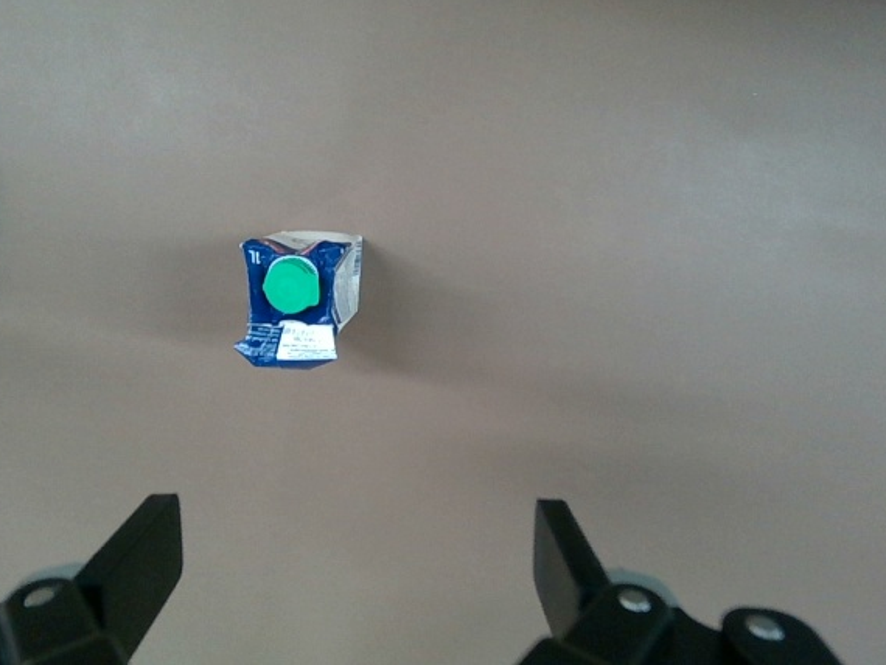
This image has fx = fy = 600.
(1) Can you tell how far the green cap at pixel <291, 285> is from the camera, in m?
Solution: 0.352
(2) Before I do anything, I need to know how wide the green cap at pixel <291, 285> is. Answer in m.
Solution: 0.034
